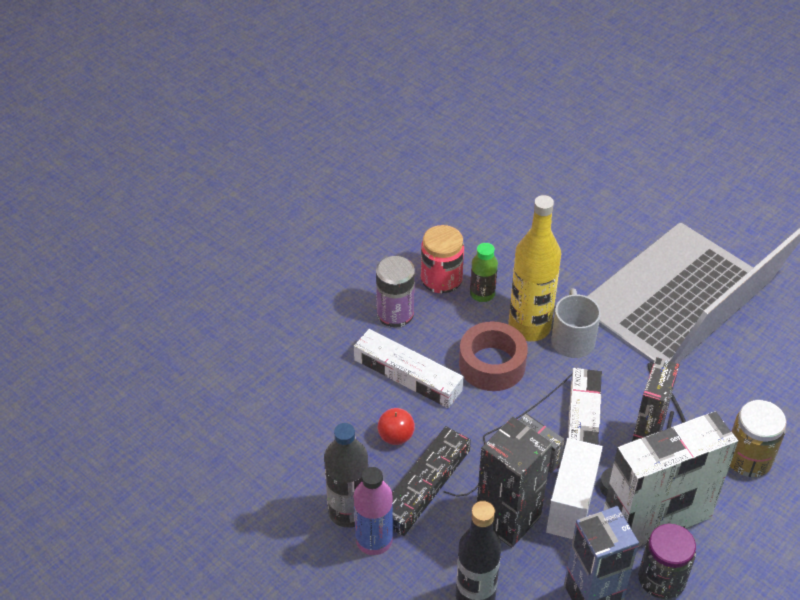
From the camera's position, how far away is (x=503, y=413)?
208.8 cm

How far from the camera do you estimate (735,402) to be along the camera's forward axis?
210.3 centimetres

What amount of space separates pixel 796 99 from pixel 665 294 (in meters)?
0.669

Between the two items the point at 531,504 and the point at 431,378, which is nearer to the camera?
the point at 531,504

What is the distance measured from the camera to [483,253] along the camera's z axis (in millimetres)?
2177

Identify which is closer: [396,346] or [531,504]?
[531,504]

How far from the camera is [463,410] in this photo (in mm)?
2092

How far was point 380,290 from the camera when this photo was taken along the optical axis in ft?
7.065

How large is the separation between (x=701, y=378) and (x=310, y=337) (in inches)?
26.72

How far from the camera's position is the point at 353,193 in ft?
8.020

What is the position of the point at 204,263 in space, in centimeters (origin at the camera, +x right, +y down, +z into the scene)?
(-36.2, -6.8, 231.9)

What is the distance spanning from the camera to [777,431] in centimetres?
192.5

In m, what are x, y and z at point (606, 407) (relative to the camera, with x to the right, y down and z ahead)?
(0.346, 0.180, 2.096)

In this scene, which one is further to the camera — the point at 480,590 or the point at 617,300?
the point at 617,300

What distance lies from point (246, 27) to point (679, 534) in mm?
1567

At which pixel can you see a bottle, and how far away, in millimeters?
(478,557), 1735 millimeters

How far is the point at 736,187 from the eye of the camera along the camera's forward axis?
8.055 ft

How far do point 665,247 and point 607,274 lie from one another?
0.417 ft
